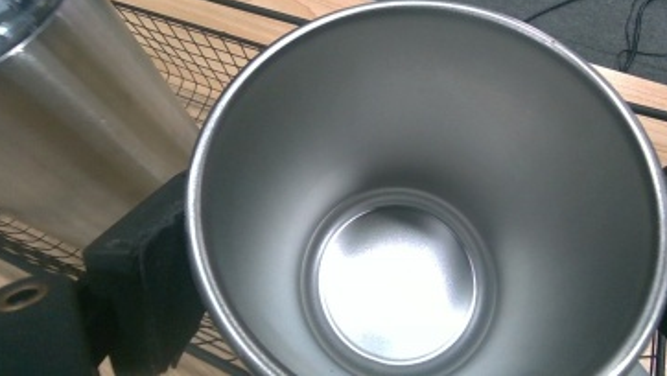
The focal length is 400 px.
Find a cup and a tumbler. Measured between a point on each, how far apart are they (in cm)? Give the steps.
Cup: pixel (422, 190), depth ≈ 11.2 cm
Tumbler: pixel (70, 118), depth ≈ 14.0 cm
Gap across the image ≈ 12.3 cm
Depth gap = 14.0 - 11.2 = 2.8 cm
Straight-line distance = sqrt(gap across the image^2 + depth gap^2) = sqrt(12.3^2 + 2.8^2) = 12.6 cm
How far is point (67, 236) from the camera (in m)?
0.180
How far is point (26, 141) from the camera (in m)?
0.135
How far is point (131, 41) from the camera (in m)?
0.156
